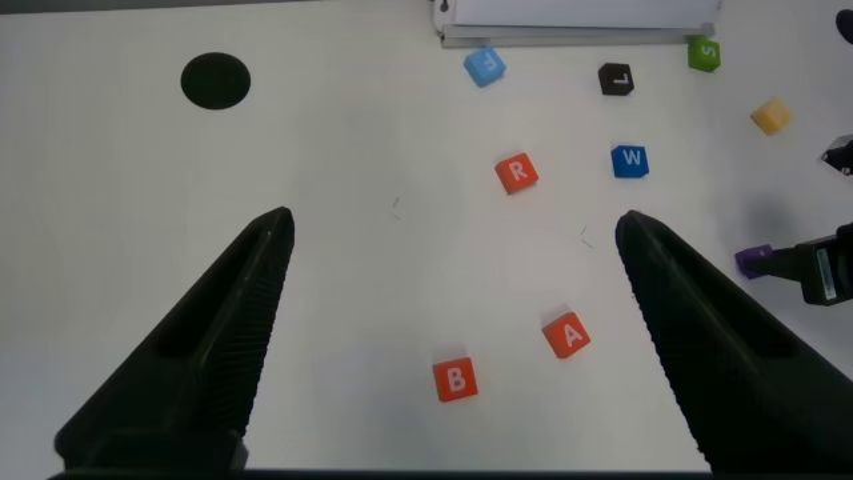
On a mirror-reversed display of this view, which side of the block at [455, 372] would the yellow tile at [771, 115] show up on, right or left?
left

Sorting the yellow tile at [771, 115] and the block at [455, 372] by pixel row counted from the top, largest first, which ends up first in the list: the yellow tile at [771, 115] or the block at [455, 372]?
the block

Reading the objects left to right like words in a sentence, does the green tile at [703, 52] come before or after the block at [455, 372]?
after

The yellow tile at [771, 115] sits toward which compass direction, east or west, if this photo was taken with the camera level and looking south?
west

